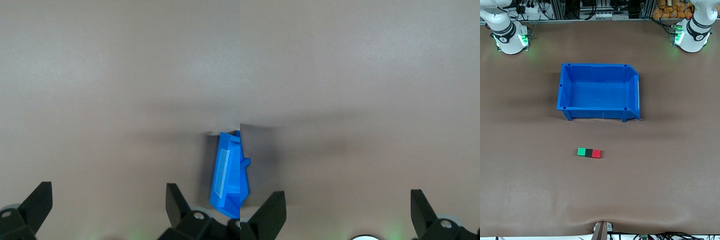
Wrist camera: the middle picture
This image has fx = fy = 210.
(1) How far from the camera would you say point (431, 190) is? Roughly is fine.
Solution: ~27 inches
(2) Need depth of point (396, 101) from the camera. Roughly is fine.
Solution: ~24 inches
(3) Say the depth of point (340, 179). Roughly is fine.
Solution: ~27 inches
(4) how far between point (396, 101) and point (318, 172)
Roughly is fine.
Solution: ~13 inches
